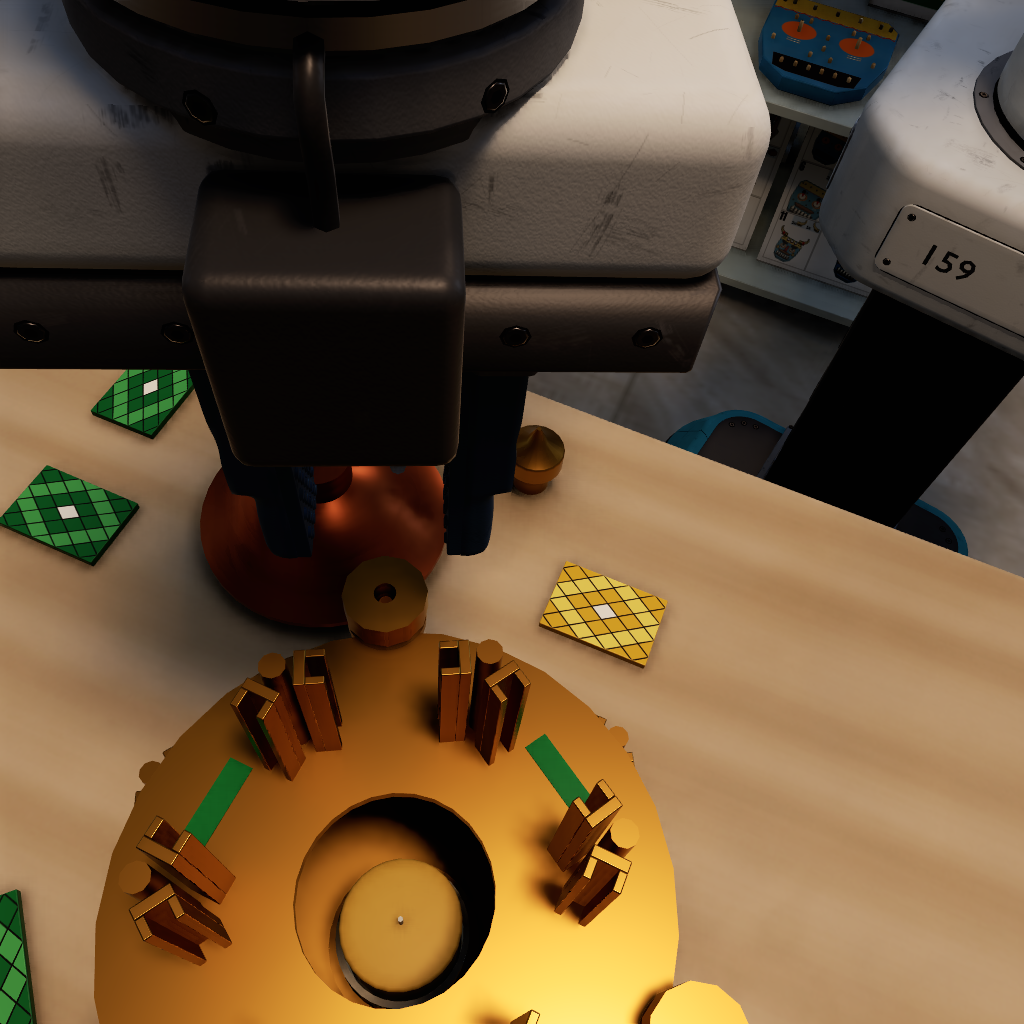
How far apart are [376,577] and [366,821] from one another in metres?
0.12

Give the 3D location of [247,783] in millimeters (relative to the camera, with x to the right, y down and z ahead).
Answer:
(-72, 74, 243)

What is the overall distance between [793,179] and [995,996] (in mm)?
1509

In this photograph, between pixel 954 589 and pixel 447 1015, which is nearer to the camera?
pixel 447 1015

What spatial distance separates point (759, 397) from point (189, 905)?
5.003 ft

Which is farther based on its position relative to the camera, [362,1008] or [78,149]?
[362,1008]

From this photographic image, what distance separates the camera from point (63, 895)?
33.1 centimetres

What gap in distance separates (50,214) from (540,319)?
0.219 ft

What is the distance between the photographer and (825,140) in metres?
1.55

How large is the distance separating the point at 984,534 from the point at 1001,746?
1.23 meters

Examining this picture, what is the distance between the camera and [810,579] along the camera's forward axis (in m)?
0.43

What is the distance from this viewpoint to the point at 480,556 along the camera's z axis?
1.379ft

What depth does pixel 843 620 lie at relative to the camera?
418mm

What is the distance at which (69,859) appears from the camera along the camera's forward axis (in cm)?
33.7

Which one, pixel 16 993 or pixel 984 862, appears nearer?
pixel 16 993

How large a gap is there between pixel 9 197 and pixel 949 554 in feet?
1.43

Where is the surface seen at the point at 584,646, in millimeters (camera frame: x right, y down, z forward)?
(32, 60, 400)

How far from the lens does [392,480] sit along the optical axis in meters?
0.40

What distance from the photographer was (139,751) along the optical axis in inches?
14.20

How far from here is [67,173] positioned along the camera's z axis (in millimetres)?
107

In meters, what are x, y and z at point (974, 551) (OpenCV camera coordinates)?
(0.755, 0.064, 1.458)

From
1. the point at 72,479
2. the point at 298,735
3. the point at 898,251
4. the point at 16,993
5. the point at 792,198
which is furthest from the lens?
the point at 792,198

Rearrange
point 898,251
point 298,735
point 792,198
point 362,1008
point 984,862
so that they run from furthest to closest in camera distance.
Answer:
point 792,198 → point 898,251 → point 984,862 → point 298,735 → point 362,1008
